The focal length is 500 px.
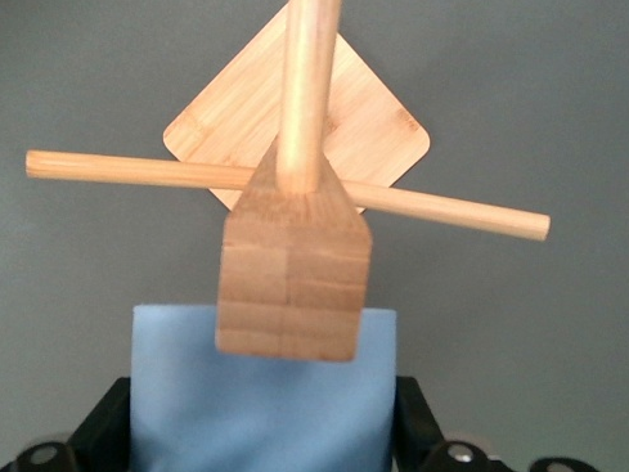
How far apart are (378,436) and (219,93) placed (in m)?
0.331

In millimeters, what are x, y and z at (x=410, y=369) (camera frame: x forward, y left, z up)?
(479, -91, -127)

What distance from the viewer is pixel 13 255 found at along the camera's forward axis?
17.06 inches

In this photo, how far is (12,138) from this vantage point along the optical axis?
16.05 inches

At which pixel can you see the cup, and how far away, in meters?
[259,441], 0.119 meters

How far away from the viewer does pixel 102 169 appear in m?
0.173

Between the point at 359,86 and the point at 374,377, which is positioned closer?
the point at 374,377

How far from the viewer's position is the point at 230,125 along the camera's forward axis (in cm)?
40.5

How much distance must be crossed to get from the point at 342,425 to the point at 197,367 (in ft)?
0.125

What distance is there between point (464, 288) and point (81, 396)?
0.378 m

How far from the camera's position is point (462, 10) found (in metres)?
0.401

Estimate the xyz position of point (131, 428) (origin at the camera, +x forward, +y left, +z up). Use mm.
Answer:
(131, 49, -52)

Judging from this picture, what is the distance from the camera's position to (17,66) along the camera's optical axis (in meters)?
0.394

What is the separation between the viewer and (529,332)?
0.474 meters

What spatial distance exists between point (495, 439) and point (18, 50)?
56.1cm

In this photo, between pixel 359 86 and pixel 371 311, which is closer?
pixel 371 311

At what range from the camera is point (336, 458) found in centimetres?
12.2
